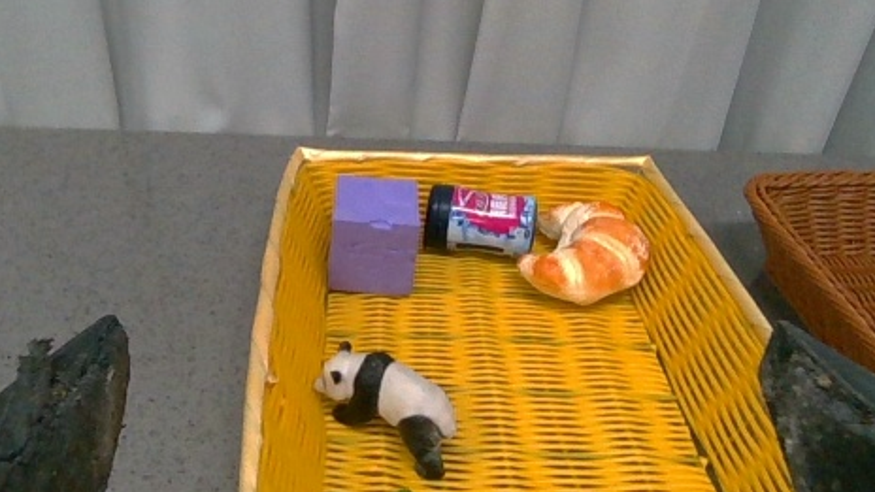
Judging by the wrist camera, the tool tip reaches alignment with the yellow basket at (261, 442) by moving down.
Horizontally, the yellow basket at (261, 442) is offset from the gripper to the left.
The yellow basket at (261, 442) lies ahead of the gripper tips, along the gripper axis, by 0.161 m.
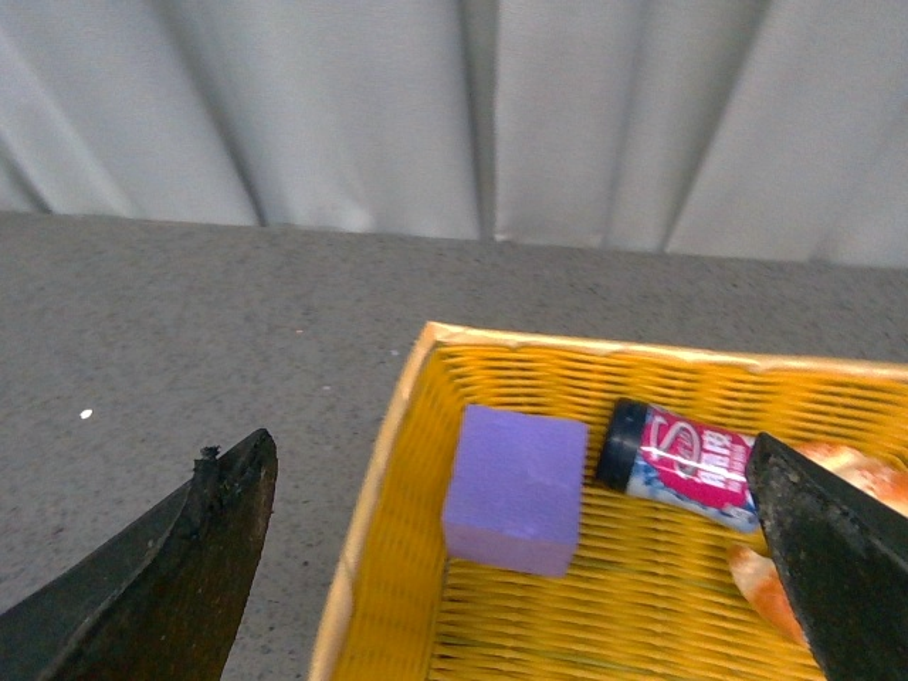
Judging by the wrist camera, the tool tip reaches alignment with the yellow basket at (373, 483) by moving down.
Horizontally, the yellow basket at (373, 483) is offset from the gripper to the left.
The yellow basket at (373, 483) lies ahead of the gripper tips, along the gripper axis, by 0.112 m.
